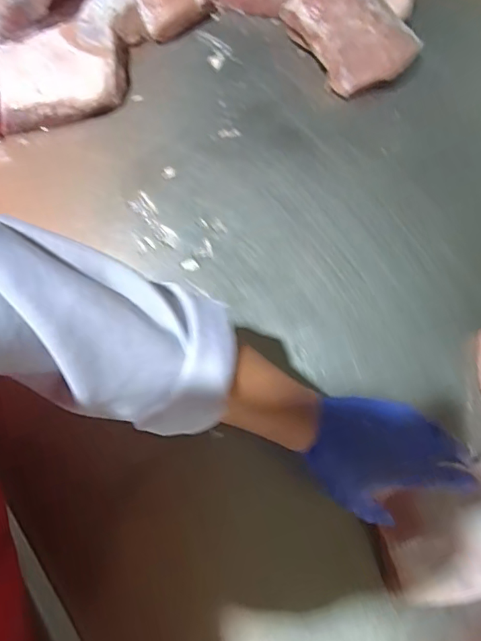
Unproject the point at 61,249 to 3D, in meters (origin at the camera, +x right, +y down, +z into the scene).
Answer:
(-0.122, -0.048, 0.316)

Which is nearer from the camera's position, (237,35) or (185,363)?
(185,363)

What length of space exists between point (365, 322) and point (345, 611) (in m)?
0.334

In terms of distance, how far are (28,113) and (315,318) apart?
494mm

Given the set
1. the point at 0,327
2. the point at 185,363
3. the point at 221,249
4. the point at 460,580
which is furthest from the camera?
the point at 221,249

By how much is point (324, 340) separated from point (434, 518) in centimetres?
22.6

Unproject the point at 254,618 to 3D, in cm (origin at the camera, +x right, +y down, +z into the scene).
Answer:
(1.1, 32.3, 56.0)

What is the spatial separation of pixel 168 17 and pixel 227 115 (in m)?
0.178

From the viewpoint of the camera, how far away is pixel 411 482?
18.05 inches

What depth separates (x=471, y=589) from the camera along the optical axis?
54.2cm

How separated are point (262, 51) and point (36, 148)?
0.387 metres

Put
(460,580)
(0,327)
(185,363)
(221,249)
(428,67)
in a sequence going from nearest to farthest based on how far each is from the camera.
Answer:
(0,327)
(185,363)
(460,580)
(221,249)
(428,67)

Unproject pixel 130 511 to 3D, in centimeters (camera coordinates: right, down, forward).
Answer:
(-13.5, 22.7, 59.1)

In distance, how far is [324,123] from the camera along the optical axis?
725 millimetres

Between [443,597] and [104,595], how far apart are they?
362 mm

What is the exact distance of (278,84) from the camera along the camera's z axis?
0.732 metres

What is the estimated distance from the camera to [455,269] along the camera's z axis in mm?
727

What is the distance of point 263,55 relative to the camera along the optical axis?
0.751m

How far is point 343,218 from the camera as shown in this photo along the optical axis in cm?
72.1

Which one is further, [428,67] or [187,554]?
[428,67]

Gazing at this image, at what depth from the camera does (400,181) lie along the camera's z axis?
2.388ft

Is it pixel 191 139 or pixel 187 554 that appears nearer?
pixel 187 554

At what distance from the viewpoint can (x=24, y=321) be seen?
0.283 meters
